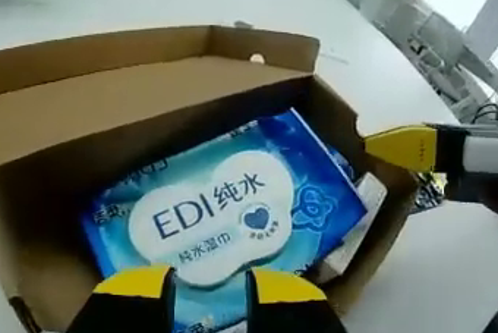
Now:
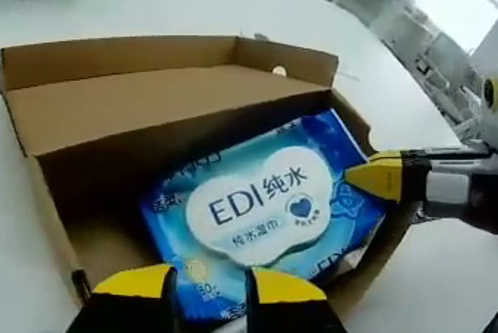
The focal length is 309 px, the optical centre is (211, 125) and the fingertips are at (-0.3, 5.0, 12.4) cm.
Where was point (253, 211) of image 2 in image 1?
[202, 223]
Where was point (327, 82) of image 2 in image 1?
[308, 68]
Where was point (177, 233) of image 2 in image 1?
[120, 248]
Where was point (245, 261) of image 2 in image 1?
[192, 280]
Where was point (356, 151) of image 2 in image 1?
[323, 151]
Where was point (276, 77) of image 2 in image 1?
[253, 65]
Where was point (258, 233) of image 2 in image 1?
[207, 248]
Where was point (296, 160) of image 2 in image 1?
[252, 165]
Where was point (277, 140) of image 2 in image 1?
[231, 143]
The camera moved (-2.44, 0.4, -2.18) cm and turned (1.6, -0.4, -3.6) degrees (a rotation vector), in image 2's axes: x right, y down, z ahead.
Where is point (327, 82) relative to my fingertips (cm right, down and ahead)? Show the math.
Match in image 1: (308, 68)
Lens distortion: too large to triangulate
Estimated depth ≈ 32.0 cm
Right of the camera ≈ 12.7 cm
Down from the camera ≈ -4.6 cm
From the fingertips = (right, down, depth) − fingertips = (12.7, -4.6, 32.0) − (-0.3, 5.0, 12.4) = (13.0, -9.6, 19.6) cm
Between the fingers? no
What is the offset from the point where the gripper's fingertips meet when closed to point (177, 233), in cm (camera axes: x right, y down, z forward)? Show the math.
Match in image 1: (120, 248)
Lens distortion: too large to triangulate
Estimated depth ≈ 19.4 cm
Right of the camera ≈ -2.2 cm
Down from the camera ≈ 7.1 cm
From the fingertips = (right, down, depth) − fingertips = (-2.2, 7.1, 19.4) − (-0.3, 5.0, 12.4) = (-1.9, 2.1, 7.0) cm
Between the fingers? no
